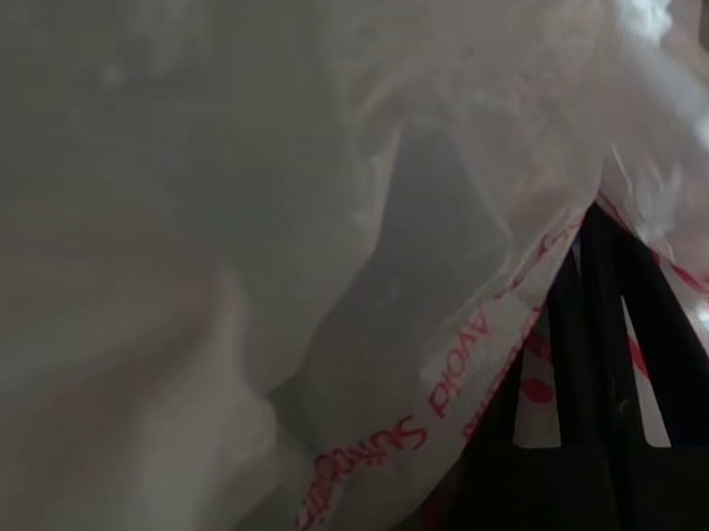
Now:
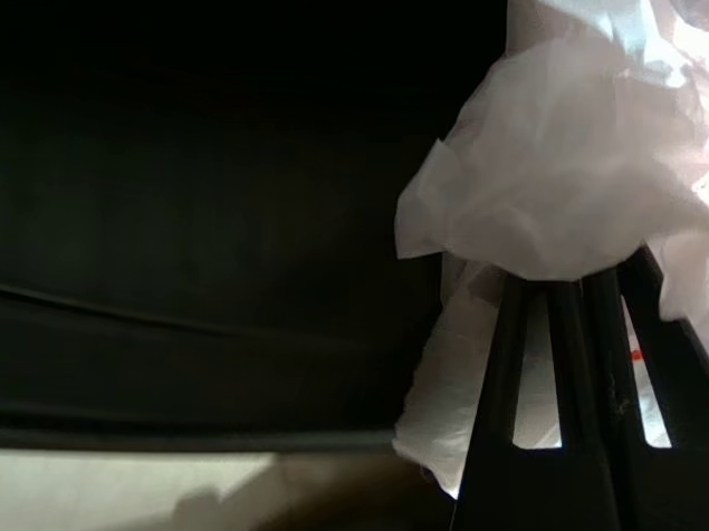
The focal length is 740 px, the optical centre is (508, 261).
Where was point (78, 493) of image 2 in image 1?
out of view
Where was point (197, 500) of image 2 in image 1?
out of view
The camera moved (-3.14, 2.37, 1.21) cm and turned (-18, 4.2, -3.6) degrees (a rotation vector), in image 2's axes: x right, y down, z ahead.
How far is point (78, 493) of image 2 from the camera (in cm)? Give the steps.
In image 1: out of view, so can't triangulate
Estimated depth ≈ 50.8 cm
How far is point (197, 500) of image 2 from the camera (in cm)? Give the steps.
In image 1: out of view, so can't triangulate
Estimated depth ≈ 56.0 cm
